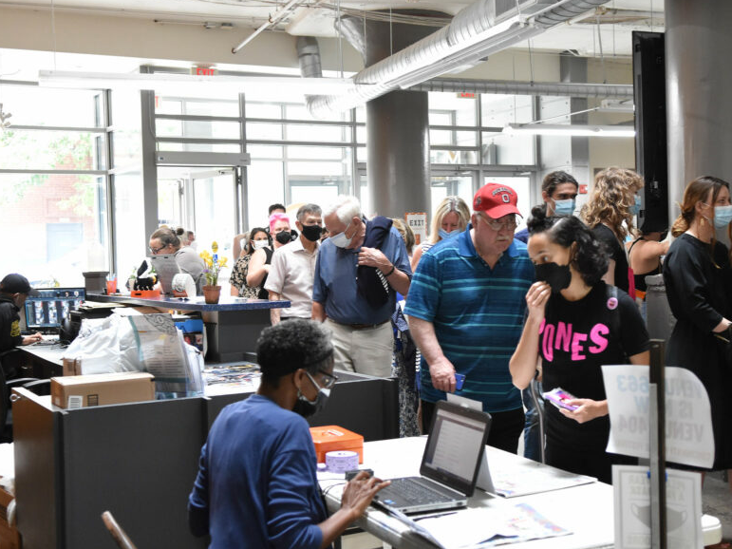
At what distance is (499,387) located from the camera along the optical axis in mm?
3217

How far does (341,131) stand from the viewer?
13800mm

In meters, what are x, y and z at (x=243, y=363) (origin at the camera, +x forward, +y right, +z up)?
(5.13, -0.71, -0.51)

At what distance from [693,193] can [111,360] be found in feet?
8.61

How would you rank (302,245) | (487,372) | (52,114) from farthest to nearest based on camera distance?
(52,114)
(302,245)
(487,372)

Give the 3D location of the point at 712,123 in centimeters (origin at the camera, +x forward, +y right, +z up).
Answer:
(518, 208, 91)

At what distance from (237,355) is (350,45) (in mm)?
7956

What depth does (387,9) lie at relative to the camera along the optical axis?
1082cm

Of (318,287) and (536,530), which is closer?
(536,530)

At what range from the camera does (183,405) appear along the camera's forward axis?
3.54 m

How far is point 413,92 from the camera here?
36.6 feet

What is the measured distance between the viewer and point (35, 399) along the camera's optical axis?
146 inches

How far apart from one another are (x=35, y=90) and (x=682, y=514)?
41.8 feet

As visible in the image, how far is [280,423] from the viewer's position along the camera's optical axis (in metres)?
2.05

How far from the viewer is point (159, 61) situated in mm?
11782

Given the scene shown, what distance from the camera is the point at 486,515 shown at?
2155 mm

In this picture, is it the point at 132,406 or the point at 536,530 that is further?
the point at 132,406

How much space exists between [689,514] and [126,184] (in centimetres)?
1252

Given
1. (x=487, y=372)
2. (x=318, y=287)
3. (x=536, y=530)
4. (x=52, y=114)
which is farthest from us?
(x=52, y=114)

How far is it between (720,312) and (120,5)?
9.12 meters

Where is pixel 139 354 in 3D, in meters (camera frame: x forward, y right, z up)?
(3.74, -0.95, -0.34)

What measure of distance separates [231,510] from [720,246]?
2.70 m

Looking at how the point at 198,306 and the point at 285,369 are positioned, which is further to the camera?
the point at 198,306
